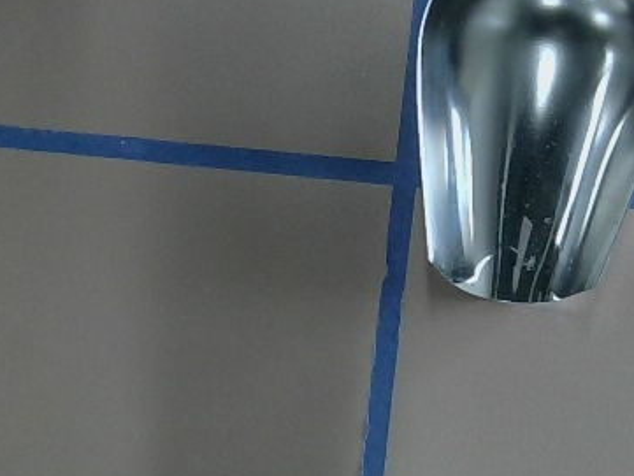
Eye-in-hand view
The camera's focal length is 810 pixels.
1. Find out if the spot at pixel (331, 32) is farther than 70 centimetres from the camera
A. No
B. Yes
A.
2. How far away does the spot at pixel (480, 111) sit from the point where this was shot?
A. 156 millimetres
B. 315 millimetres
B.
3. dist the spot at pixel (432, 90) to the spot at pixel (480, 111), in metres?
0.020 metres
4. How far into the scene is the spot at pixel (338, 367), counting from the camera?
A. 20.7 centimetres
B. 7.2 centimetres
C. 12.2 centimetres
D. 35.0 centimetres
D.
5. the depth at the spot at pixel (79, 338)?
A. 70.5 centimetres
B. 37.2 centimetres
B.
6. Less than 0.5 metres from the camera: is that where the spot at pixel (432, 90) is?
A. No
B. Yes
B.
